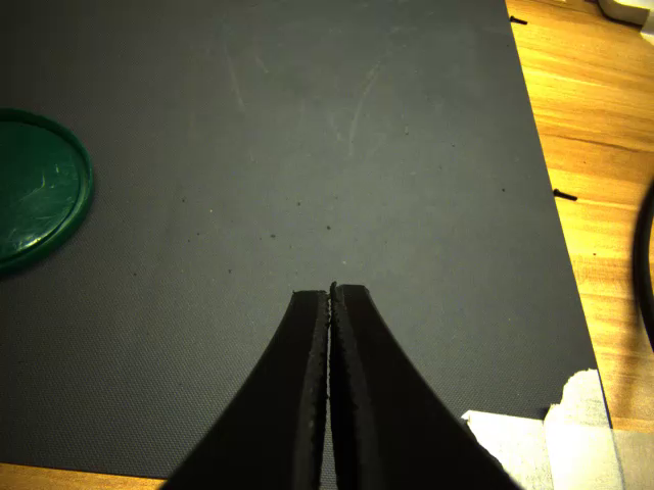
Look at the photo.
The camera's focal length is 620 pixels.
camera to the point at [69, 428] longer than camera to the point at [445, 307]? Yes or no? No.
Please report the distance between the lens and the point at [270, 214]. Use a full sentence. The z-distance from the camera to the point at [270, 214] is 30.1 centimetres.
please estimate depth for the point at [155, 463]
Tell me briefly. The depth at the point at [155, 463] is 22.9 centimetres.
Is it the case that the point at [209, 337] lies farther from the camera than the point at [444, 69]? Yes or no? No.
